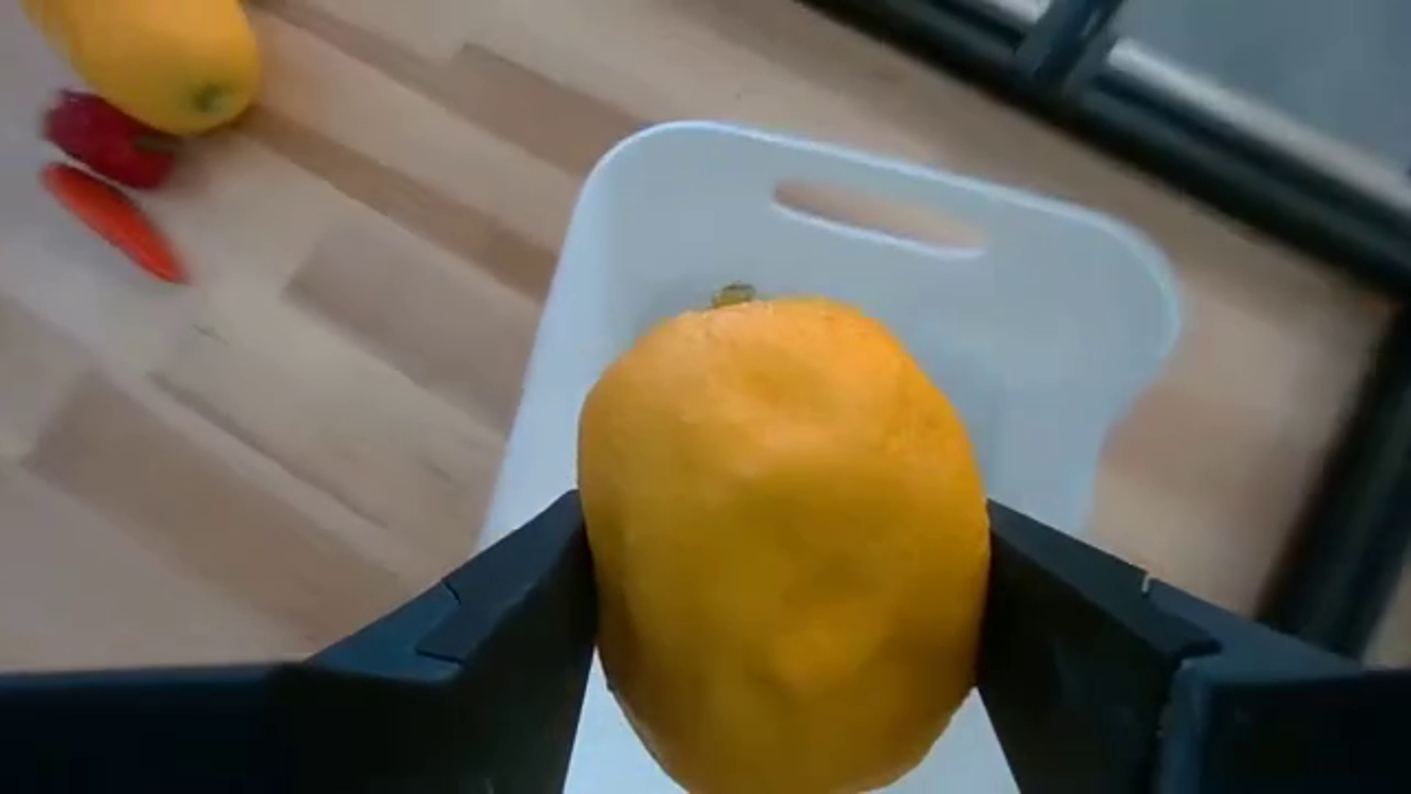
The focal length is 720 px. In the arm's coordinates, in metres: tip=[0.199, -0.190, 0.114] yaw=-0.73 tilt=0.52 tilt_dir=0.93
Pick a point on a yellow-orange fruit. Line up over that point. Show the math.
Yellow-orange fruit: at (785, 541)
Where the gripper would land: (787, 521)
Gap right in the picture ≈ -0.001 m
Gap up in the picture ≈ -0.002 m
Picture right, in the arm's axes = (cos(yaw), sin(yaw)) = (cos(-0.73), sin(-0.73)) = (0.745, -0.667)
Picture up, in the arm's axes = (-sin(yaw), cos(yaw)) = (0.667, 0.745)
Move = gap right × picture right + gap up × picture up = -0.001 × (0.745, -0.667) + (-0.002) × (0.667, 0.745) = (-0.002, -0.001) m
New position = tip + move = (0.199, -0.190) + (-0.002, -0.001) = (0.197, -0.191) m
Length of the move = √((-0.002)² + (-0.001)²) = 0.002 m
Already lined up (within 0.02 m)? 0.002 < 0.02, so yes
